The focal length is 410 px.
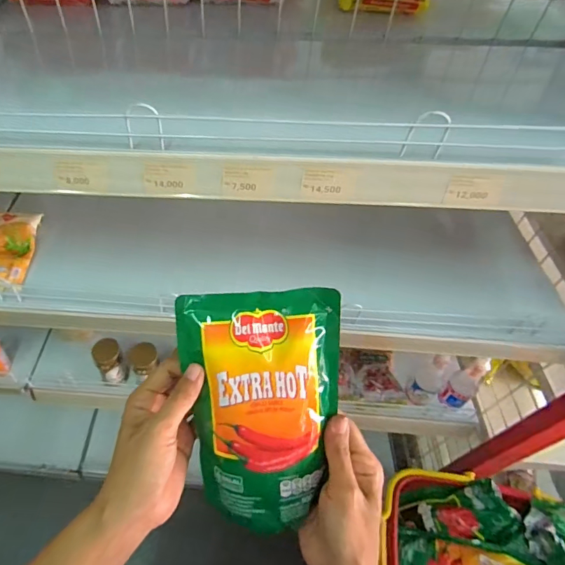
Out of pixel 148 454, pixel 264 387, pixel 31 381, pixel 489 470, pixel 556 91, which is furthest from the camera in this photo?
pixel 489 470

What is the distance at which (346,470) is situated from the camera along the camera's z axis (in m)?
0.36

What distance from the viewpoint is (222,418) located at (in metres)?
0.34

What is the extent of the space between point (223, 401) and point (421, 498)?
0.64m

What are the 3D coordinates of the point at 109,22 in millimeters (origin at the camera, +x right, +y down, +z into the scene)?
(-287, -430, 585)

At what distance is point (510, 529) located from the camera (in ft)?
2.56

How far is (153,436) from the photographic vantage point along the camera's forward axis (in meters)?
0.31

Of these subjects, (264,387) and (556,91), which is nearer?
(264,387)

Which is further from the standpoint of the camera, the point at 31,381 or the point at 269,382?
the point at 31,381

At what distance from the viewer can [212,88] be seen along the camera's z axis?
2.062 feet

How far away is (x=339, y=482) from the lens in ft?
1.16

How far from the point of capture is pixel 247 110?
66.2 cm

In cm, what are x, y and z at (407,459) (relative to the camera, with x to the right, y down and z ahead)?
(35.6, 52.4, 140.2)

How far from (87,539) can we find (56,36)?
0.65m

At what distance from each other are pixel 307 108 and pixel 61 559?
65.9 cm

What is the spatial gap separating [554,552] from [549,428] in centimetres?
18.0

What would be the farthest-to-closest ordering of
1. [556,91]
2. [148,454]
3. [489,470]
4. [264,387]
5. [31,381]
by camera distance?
[489,470] → [31,381] → [556,91] → [264,387] → [148,454]

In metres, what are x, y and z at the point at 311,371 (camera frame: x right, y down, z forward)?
(0.019, 0.070, 0.353)

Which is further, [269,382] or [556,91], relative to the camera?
[556,91]

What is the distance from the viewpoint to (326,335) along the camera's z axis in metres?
0.35

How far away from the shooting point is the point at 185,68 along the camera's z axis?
25.30 inches

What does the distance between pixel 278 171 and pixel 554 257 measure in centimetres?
65.7

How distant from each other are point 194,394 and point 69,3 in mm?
615
